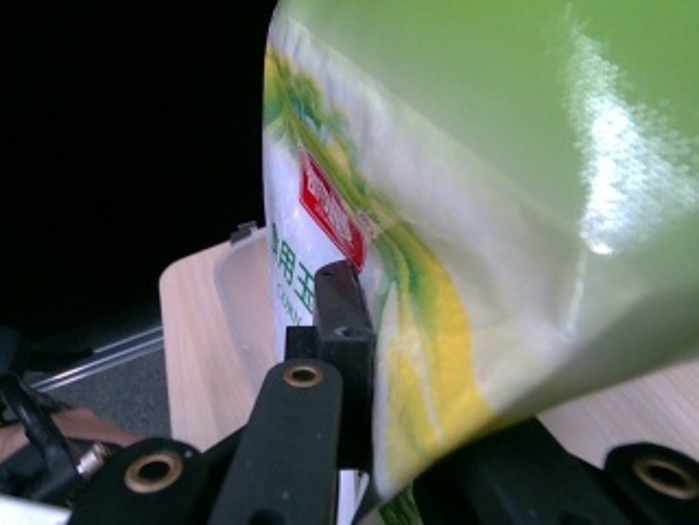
Q1. please estimate depth for the point at (151,316)
Use cm.
A1. 118.4 centimeters

Q2. What's the distance to the point at (363,405) from the camera position in cm?
A2. 8.1 centimeters

Q3. What's nearer the camera in this picture, the point at (97,329) or the point at (621,475)?
A3. the point at (621,475)

Q4. In the actual world, the point at (151,316) is how far from the point at (97,329) in cm?
A4. 13.9 centimeters

Q5. depth from camera for the point at (256,75)
Use cm.
A5. 88.3 centimeters

